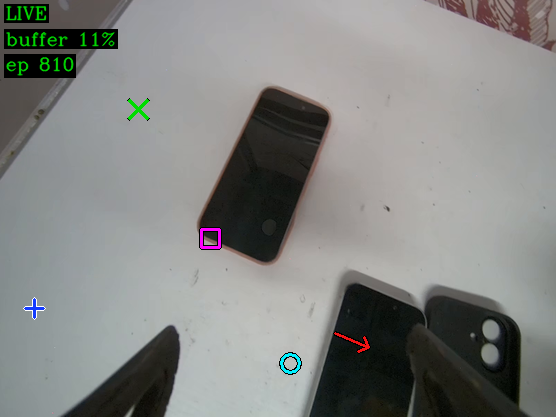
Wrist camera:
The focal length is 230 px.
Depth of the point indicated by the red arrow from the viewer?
181 mm
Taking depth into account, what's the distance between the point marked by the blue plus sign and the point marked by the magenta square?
139 mm
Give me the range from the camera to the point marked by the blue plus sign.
193 mm
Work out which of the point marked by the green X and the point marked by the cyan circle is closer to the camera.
The point marked by the cyan circle
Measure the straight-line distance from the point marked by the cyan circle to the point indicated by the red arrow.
62 mm
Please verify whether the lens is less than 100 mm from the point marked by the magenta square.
No
